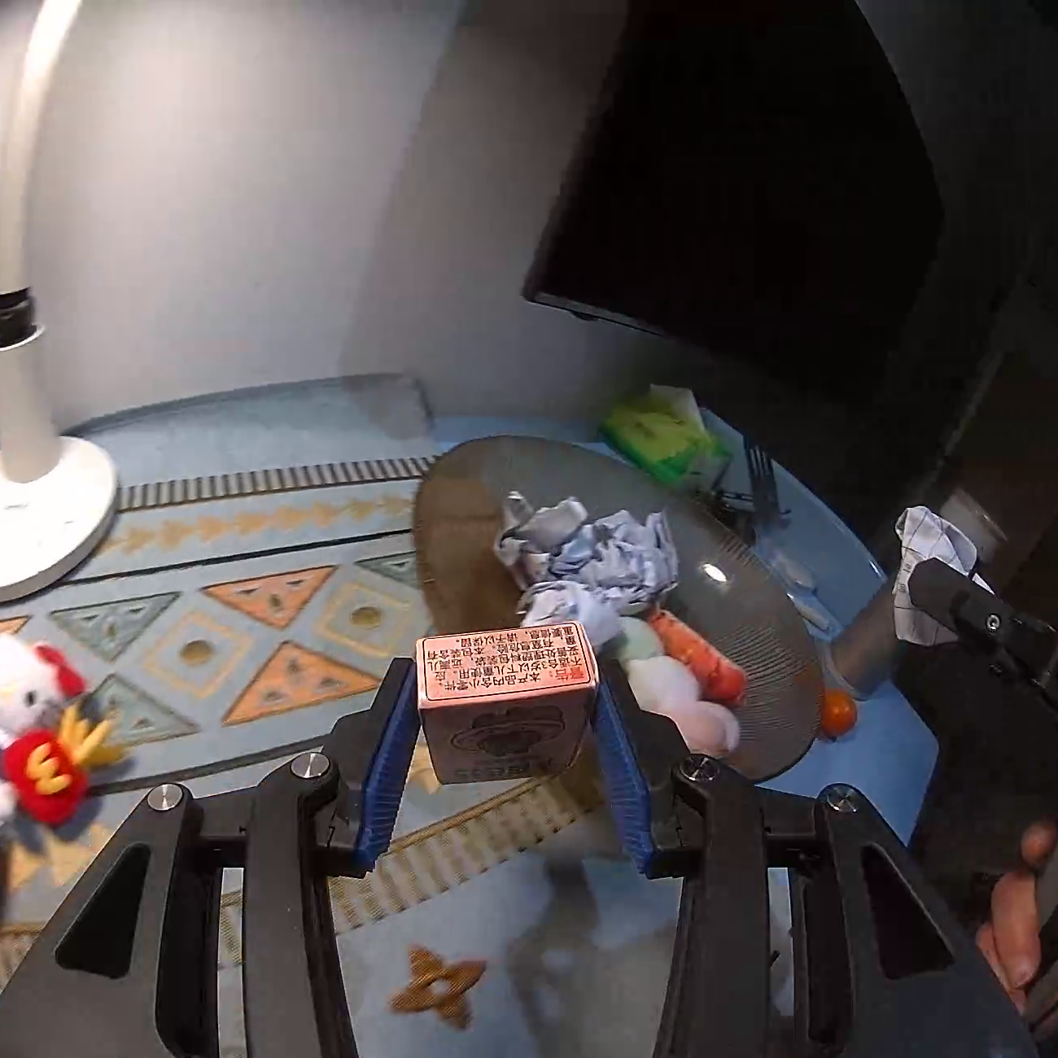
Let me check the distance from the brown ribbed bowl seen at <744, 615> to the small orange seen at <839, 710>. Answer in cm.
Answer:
Just about 11.7 cm.
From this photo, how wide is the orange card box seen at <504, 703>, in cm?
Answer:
Around 3.9 cm, I'd say.
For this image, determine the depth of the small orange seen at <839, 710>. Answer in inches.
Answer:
About 12.1 in from the camera.
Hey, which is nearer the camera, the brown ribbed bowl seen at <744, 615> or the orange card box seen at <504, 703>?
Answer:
The orange card box, it seems.
